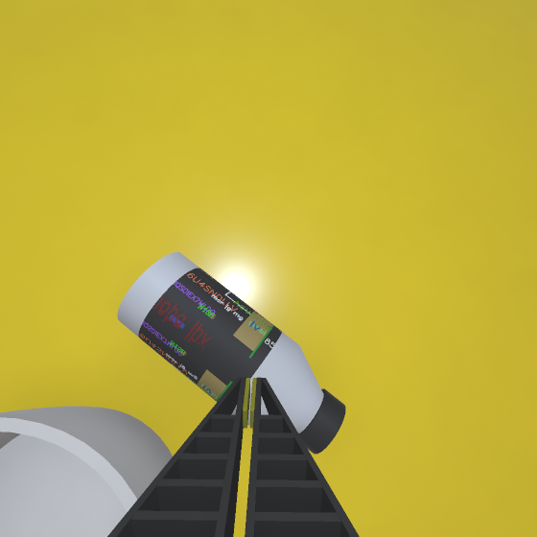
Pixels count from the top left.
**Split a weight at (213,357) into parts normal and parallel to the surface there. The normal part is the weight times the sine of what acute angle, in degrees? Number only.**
70

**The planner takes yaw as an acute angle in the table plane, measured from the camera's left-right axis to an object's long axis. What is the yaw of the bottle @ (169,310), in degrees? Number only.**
37

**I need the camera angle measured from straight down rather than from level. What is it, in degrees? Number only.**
18

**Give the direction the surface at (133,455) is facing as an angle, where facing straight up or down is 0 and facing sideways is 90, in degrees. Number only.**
88

